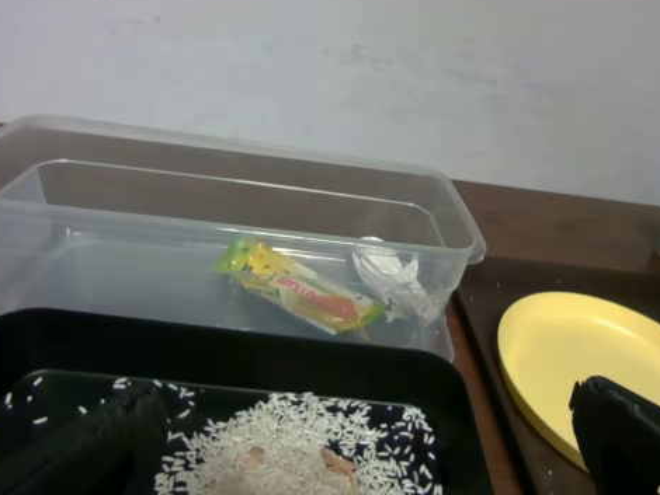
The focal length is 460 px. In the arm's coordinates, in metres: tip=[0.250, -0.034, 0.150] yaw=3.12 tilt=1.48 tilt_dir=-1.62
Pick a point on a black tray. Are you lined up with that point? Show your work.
Black tray: pixel (51, 342)
Spot straight below the gripper: below the picture
Gap right in the picture ≈ -0.154 m
Gap up in the picture ≈ 0.128 m
Picture right, in the arm's axes = (cos(yaw), sin(yaw)) = (cos(3.12), sin(3.12)) = (-1.000, 0.022)
Picture up, in the arm's axes = (-sin(yaw), cos(yaw)) = (-0.022, -1.000)
Move = gap right × picture right + gap up × picture up = -0.154 × (-1.000, 0.022) + 0.128 × (-0.022, -1.000) = (0.151, -0.131) m
New position = tip + move = (0.250, -0.034) + (0.151, -0.131) = (0.401, -0.165) m
Length of the move = √(0.151² + (-0.131)²) = 0.200 m
Lined up (within 0.02 m)? 0.200 ≥ 0.02, so no
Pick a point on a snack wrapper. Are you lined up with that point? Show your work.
Snack wrapper: pixel (273, 276)
Spot straight below the gripper: below the picture
Gap right in the picture ≈ -0.036 m
Gap up in the picture ≈ 0.156 m
Picture right, in the arm's axes = (cos(yaw), sin(yaw)) = (cos(3.12), sin(3.12)) = (-1.000, 0.022)
Picture up, in the arm's axes = (-sin(yaw), cos(yaw)) = (-0.022, -1.000)
Move = gap right × picture right + gap up × picture up = -0.036 × (-1.000, 0.022) + 0.156 × (-0.022, -1.000) = (0.033, -0.157) m
New position = tip + move = (0.250, -0.034) + (0.033, -0.157) = (0.283, -0.191) m
Length of the move = √(0.033² + (-0.157)²) = 0.160 m
Lined up (within 0.02 m)? 0.160 ≥ 0.02, so no
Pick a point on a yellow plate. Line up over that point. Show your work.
Yellow plate: pixel (573, 338)
Spot straight below the gripper: below the picture
Gap right in the picture ≈ 0.209 m
Gap up in the picture ≈ 0.218 m
Picture right, in the arm's axes = (cos(yaw), sin(yaw)) = (cos(3.12), sin(3.12)) = (-1.000, 0.022)
Picture up, in the arm's axes = (-sin(yaw), cos(yaw)) = (-0.022, -1.000)
Move = gap right × picture right + gap up × picture up = 0.209 × (-1.000, 0.022) + 0.218 × (-0.022, -1.000) = (-0.214, -0.213) m
New position = tip + move = (0.250, -0.034) + (-0.214, -0.213) = (0.036, -0.247) m
Length of the move = √((-0.214)² + (-0.213)²) = 0.302 m
Lined up to begin with (within 0.02 m)? 0.302 ≥ 0.02, so no
